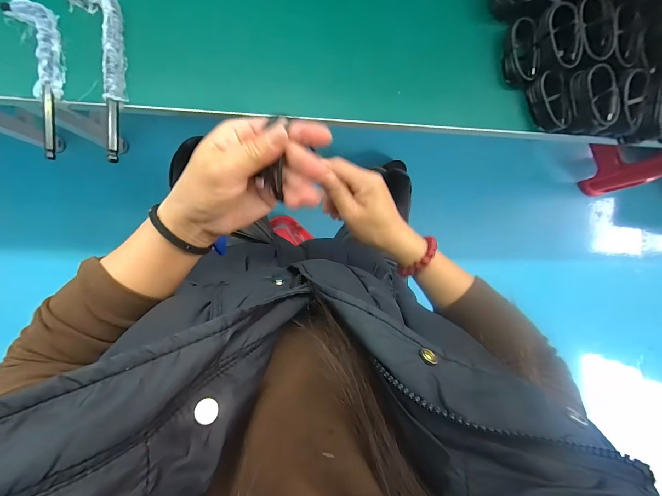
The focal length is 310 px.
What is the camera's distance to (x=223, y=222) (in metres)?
0.256

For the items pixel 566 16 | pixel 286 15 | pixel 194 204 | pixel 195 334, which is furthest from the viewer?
pixel 286 15

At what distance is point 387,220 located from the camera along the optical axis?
0.310 metres

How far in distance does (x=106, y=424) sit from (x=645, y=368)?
2049 millimetres

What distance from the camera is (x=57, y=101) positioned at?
1.047ft

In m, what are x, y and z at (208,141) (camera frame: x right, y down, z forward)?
(-0.094, -0.082, 0.234)

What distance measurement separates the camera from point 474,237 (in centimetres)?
180.2

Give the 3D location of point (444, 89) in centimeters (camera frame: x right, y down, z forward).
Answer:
(16.2, -22.7, 43.7)

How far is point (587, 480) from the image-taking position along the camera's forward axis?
13.7 centimetres

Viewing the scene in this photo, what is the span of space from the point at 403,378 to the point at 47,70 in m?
0.436

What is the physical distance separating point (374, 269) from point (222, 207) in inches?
10.32

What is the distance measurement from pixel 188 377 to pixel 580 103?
0.486 meters

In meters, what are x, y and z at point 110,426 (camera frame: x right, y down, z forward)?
(-0.074, 0.060, 0.103)

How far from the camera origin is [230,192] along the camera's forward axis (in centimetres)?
23.3

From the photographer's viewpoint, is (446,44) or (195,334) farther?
(446,44)

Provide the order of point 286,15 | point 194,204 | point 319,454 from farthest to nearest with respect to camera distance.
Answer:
1. point 286,15
2. point 194,204
3. point 319,454

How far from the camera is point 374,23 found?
451mm

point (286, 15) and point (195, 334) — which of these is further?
point (286, 15)

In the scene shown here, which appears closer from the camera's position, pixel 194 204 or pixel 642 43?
pixel 194 204

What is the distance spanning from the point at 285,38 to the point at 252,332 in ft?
1.588

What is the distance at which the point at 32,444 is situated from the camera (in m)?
0.094

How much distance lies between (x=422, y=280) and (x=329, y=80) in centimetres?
35.6

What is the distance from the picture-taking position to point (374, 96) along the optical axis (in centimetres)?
48.8
